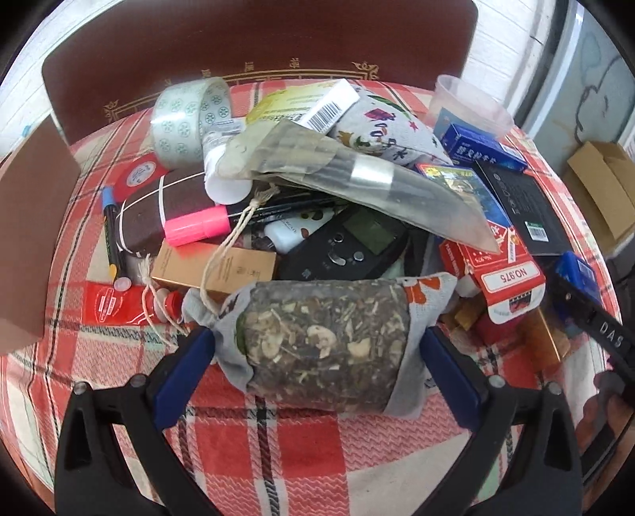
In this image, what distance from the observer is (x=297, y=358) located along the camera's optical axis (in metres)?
0.09

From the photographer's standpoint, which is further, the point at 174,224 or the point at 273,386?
the point at 174,224

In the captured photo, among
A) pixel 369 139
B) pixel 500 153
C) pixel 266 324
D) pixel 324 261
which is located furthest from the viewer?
pixel 500 153

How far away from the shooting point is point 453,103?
0.16m

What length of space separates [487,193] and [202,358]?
0.20 m

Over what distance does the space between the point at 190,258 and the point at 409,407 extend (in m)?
0.15

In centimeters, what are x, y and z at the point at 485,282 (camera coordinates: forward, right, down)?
(10.4, 8.7, 1.2)

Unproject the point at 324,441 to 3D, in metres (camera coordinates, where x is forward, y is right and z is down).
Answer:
(0.103, 0.003, 0.097)

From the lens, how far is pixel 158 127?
0.14 metres

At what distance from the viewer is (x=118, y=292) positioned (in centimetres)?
13.2

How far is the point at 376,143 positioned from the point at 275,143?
0.06 meters

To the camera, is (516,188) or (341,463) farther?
(516,188)

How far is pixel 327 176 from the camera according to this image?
10.7 cm

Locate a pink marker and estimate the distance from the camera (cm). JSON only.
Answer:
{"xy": [195, 226], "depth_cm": 13.1}

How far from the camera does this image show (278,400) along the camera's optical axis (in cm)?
9.7

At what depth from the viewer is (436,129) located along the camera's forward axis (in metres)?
0.19

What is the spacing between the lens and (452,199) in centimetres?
11.4

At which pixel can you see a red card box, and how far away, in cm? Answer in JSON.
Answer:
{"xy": [508, 278], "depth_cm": 10.4}

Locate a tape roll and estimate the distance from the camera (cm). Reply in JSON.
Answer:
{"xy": [187, 119], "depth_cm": 14.2}

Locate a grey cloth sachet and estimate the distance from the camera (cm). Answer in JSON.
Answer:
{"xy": [326, 341], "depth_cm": 8.8}

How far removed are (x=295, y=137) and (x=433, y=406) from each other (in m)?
0.17
